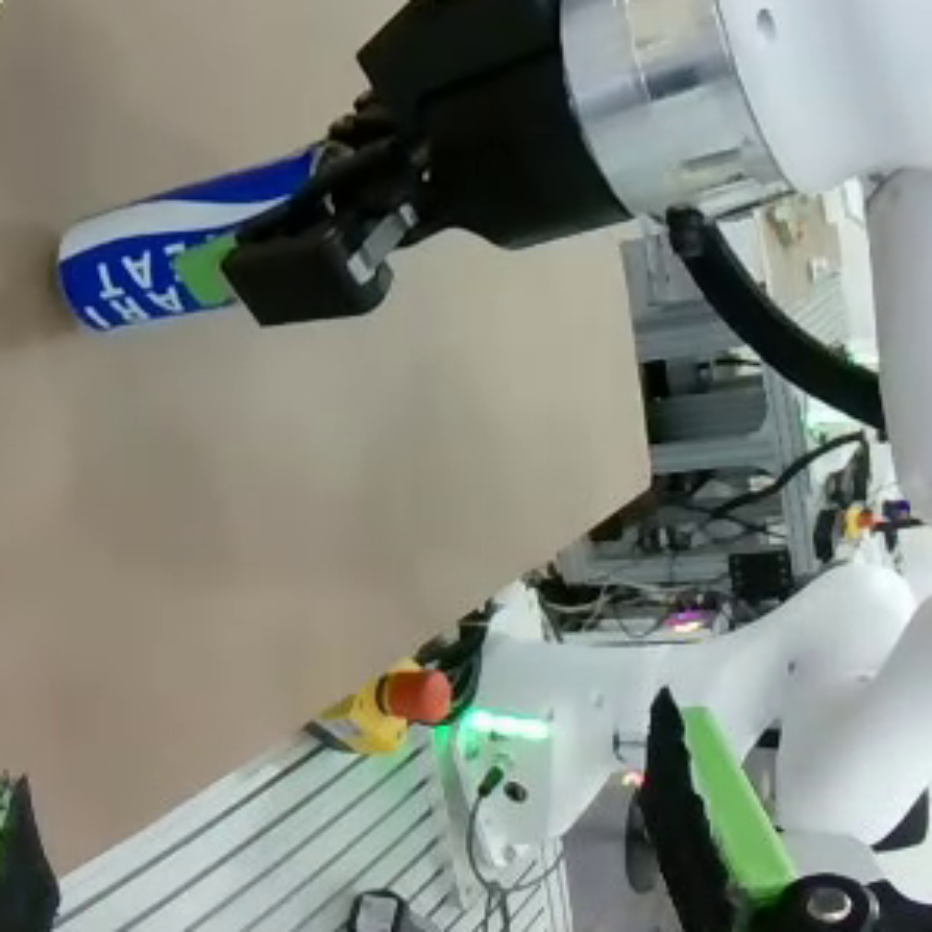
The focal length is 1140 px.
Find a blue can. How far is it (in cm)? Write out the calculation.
Position in the image: (139, 264)
Opposite edges: (183, 190), (221, 309)
Size in pixels = sqrt((221 - 183)^2 + (309 - 190)^2) = 125 px
Actual size: about 4.9 cm
Distance = focal length * actual size / size in pixels = 1140 * 4.9 / 125 = 44.7 cm
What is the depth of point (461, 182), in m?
0.35
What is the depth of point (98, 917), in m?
0.63
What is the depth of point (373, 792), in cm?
86.8
